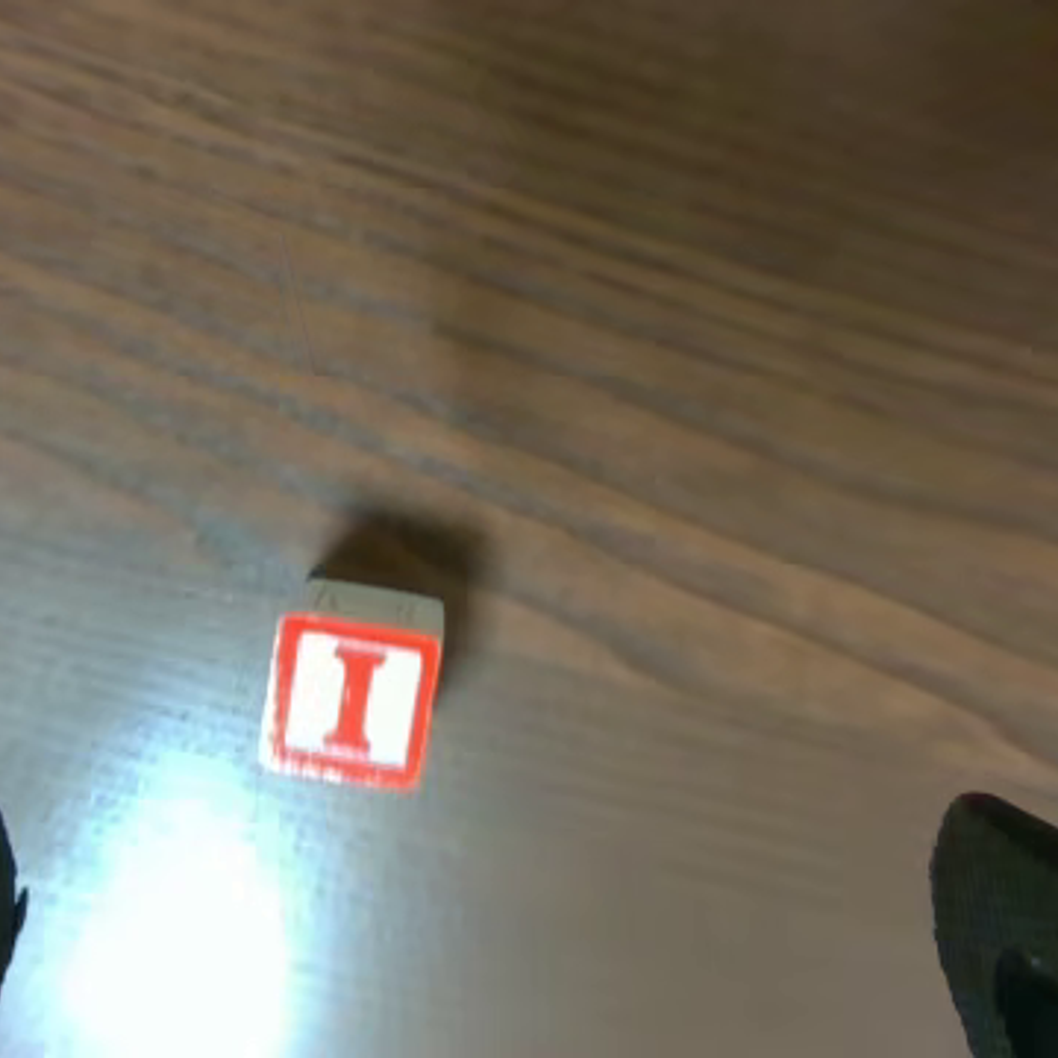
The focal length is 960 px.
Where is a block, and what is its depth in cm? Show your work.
Location: (360, 645)
Opposite edges: (336, 779), (368, 585)
Size in pixels = sqrt((368 - 336)^2 + (779 - 585)^2) = 197 px
Actual size ≈ 3.8 cm
Distance from the camera = focal length * actual size / size in pixels = 960 * 3.8 / 197 = 18.5 cm
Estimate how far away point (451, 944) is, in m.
0.214
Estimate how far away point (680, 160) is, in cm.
19.1
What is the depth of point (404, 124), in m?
0.189
